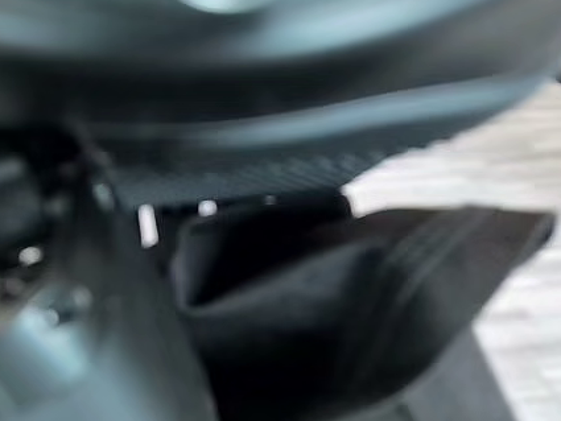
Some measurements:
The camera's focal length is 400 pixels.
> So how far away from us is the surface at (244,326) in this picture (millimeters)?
Estimated at 112 mm.
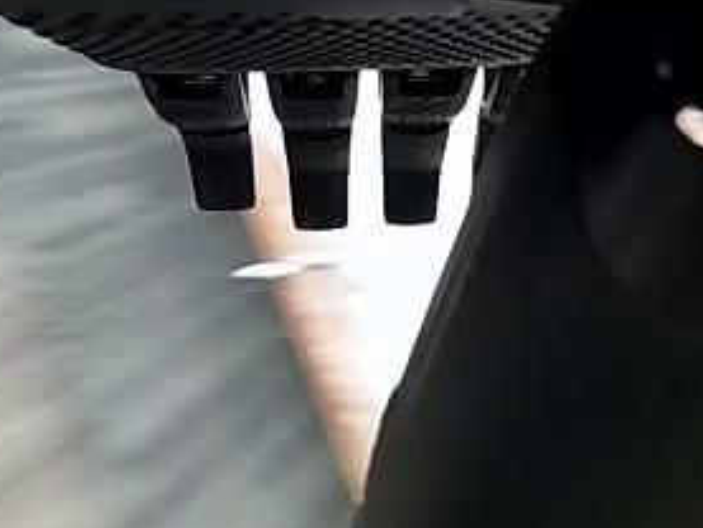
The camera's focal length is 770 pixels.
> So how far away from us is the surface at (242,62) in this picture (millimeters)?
Estimated at 93 mm.
